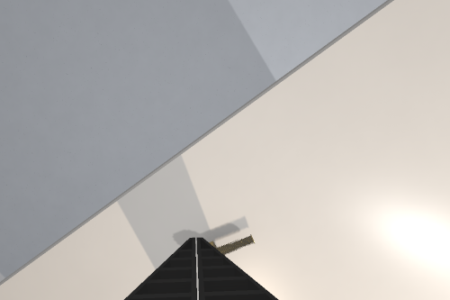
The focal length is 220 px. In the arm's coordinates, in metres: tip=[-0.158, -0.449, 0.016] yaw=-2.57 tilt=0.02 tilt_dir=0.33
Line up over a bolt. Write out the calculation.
Bolt: at (234, 245)
Where the gripper would land: (196, 185)
Offset right in the image ~ 0.036 m
Offset up in the image ~ -0.057 m
Image right, in the arm's axes = (cos(yaw), sin(yaw)) = (cos(-2.57), sin(-2.57)) = (-0.841, -0.541)
Image up, in the arm's axes = (-sin(yaw), cos(yaw)) = (0.541, -0.841)
Move = offset right * image right + offset up * image up = 0.036 * (-0.841, -0.541) + (-0.057) * (0.541, -0.841) = (-0.061, 0.028) m
Target = tip + move = (-0.158, -0.449) + (-0.061, 0.028) = (-0.219, -0.421) m
Distance to move = sqrt((-0.061)**2 + 0.028**2) = 0.067 m
Lined up to begin with (within 0.02 m)? 0.067 >= 0.02, so no
